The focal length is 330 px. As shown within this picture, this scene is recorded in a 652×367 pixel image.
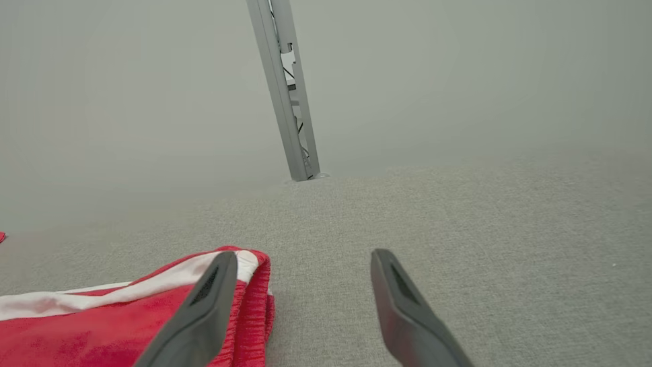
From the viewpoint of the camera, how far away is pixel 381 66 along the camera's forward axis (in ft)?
2.029

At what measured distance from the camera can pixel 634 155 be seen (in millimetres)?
374

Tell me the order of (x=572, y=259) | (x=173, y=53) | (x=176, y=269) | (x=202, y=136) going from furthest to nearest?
1. (x=202, y=136)
2. (x=173, y=53)
3. (x=572, y=259)
4. (x=176, y=269)

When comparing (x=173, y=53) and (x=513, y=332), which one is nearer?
(x=513, y=332)

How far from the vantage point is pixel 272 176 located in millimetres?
706

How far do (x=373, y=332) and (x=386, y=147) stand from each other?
0.528 meters

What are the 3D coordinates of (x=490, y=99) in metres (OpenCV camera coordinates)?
(0.304, -0.156, 0.650)

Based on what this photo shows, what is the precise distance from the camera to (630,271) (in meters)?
0.221

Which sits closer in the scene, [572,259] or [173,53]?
[572,259]

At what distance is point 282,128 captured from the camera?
665mm

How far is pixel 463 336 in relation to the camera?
191 mm

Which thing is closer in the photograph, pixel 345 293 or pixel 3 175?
pixel 345 293

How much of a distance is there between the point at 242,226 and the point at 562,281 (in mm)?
265

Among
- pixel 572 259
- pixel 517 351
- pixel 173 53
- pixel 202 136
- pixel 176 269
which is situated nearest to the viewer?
pixel 517 351

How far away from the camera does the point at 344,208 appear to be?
13.35 inches

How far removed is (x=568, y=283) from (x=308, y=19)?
1.749ft

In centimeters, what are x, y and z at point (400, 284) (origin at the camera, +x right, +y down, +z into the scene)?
(2.0, 2.7, 8.9)

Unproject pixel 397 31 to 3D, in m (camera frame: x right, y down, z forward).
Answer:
(0.120, -0.259, 0.593)

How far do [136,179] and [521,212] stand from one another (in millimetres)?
708

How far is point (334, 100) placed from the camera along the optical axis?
0.647 m

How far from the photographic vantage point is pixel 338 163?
0.710 m

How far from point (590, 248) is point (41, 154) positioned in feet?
2.985

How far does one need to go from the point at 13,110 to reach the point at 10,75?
0.074 m
